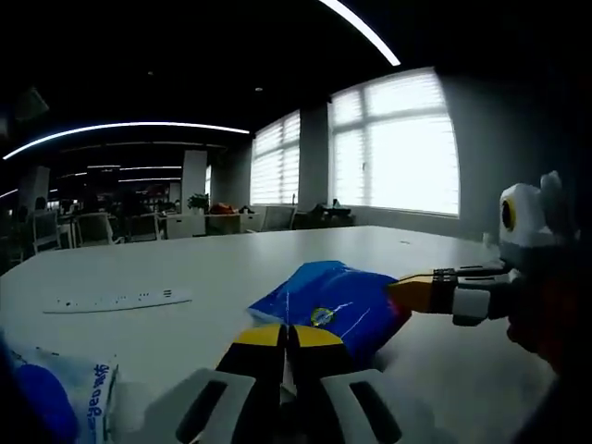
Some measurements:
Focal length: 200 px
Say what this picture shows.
Robot grippers are reaching for a shiny packet on a pale table in a dim office.

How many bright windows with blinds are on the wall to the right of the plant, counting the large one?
There are two bright windows with blinds there.

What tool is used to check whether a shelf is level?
A spirit level.

Depth comparison between the puffy blue plastic packet at (338,305) and the spot at (231,264): which is farther?
the spot at (231,264)

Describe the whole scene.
A wide pale table fills the front of the view, with packets and a long white strip lying on it and grippers working over it. Behind it is a dim office with chairs and desks. Daylight comes in from the side, and long curved-looking lights run across the dark ceiling.

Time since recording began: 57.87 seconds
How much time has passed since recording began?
57.87 seconds have passed since recording began.

